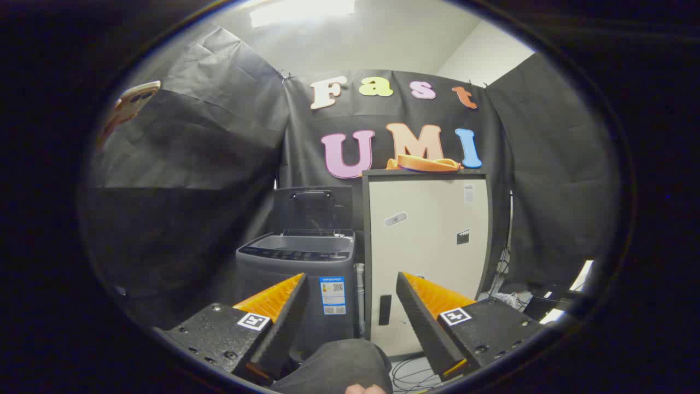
Operator: So which is further, the washing machine @ x=312, y=267 or the point at x=322, y=254?
Robot: the point at x=322, y=254
Operator: which is deeper the clothes @ x=422, y=163 or the point at x=266, y=87
Robot: the point at x=266, y=87
Operator: The point at x=482, y=201 or the point at x=500, y=251, farther from camera?
Robot: the point at x=500, y=251
Operator: What is the Euclidean distance between the pale cabinet @ x=427, y=246 and the clothes @ x=422, y=163? Answer in m.
Robot: roughly 0.234 m
Operator: Which is the far one, the pale cabinet @ x=427, y=246 or the point at x=416, y=91?
Robot: the point at x=416, y=91
Operator: Depth to the point at x=252, y=248, please. Answer in m.
Robot: roughly 0.488 m
Operator: Would you say the point at x=272, y=167 sits under 0.3 m away from the camera?
Robot: no
